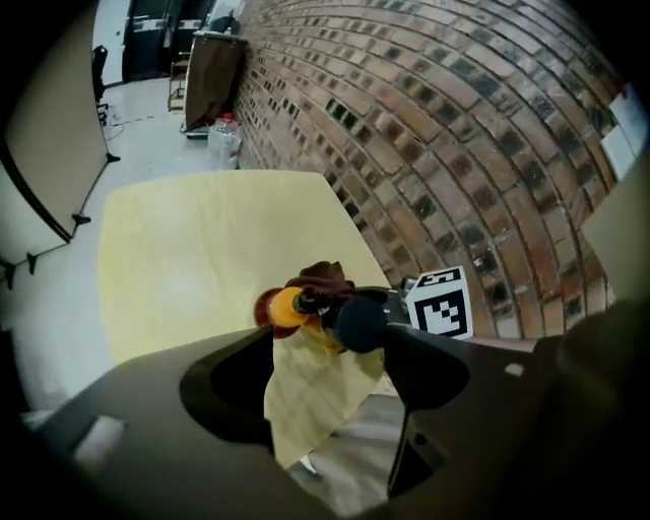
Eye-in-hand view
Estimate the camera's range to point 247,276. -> The camera is 25.2 centimetres from point 247,276.
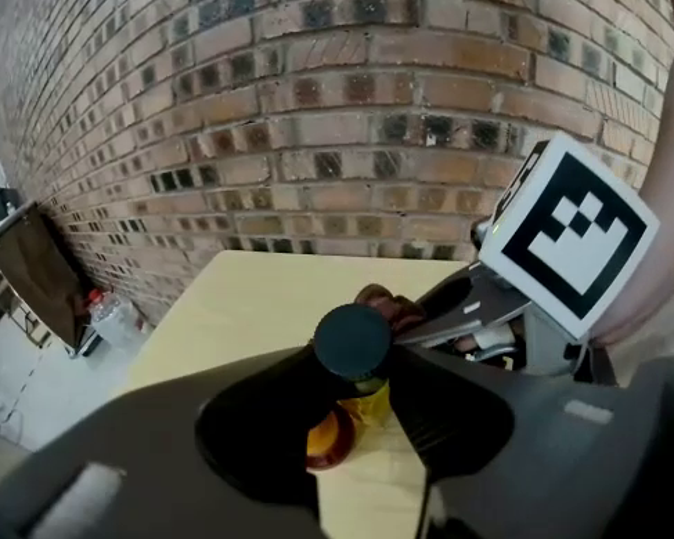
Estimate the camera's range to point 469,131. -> The camera is 24.8 centimetres from point 469,131.
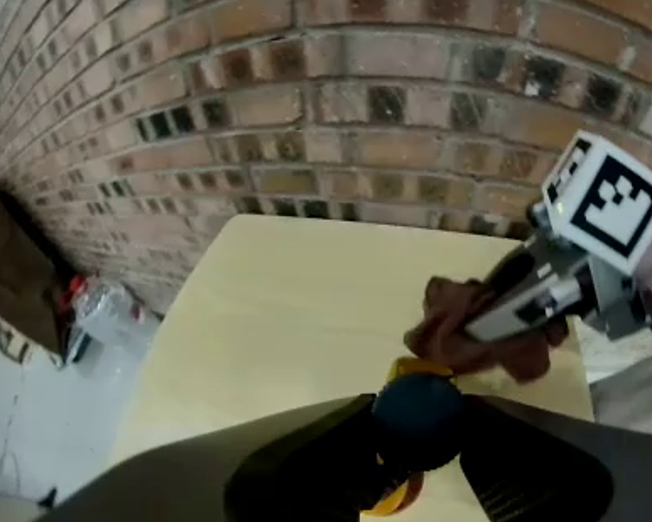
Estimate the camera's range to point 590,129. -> The camera is 18.5 centimetres from point 590,129.
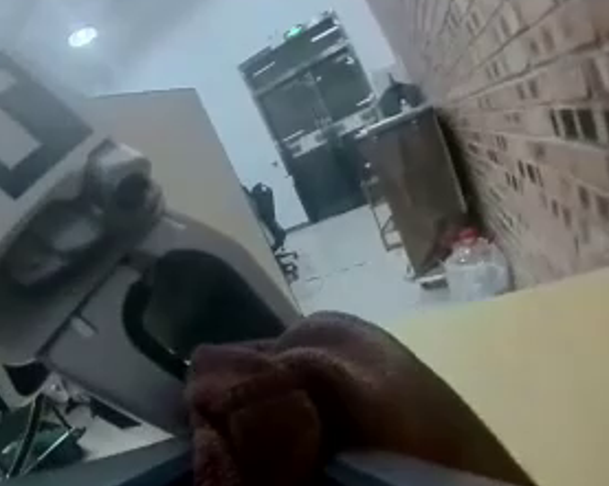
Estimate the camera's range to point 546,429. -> The camera is 24.4 centimetres from point 546,429.
